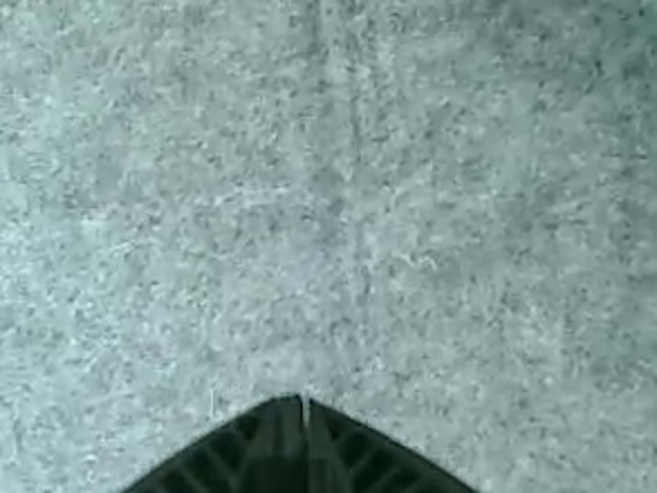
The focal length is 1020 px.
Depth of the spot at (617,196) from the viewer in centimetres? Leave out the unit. 18.7
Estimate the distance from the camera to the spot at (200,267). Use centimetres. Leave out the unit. 20.0
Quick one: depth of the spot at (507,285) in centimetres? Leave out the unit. 19.2
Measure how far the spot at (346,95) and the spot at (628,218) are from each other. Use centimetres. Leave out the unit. 5.7
